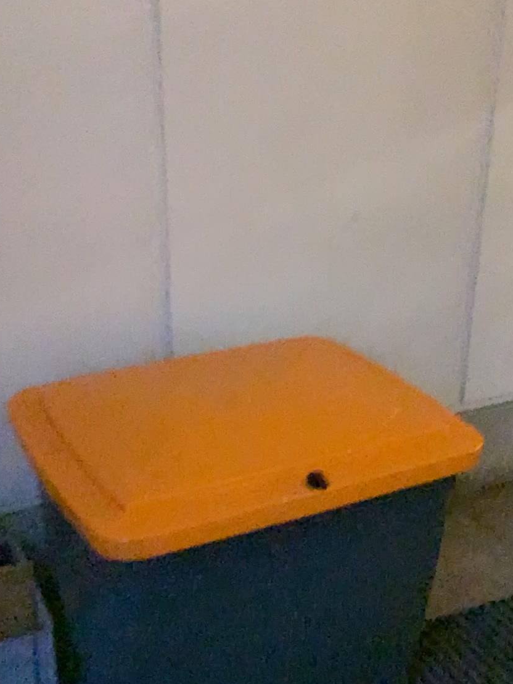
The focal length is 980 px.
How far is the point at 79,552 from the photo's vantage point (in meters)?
1.73

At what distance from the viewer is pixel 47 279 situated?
219cm

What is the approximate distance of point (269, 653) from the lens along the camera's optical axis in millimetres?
1824

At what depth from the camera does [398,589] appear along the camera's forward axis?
193 cm

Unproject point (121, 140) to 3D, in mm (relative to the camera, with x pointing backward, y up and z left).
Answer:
(-2150, 437, 293)

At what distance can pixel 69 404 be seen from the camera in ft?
6.25

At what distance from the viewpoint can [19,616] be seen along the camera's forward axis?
6.89ft

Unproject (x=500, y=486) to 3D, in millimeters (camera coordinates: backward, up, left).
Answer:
(-3036, -452, -760)

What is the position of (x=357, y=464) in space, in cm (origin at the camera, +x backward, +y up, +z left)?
(-175, -22, -18)

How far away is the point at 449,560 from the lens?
8.70ft

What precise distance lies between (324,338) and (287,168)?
1.50 feet

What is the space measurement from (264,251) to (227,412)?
65 cm

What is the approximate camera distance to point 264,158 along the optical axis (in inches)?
91.6

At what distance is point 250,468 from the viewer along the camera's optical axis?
5.61ft
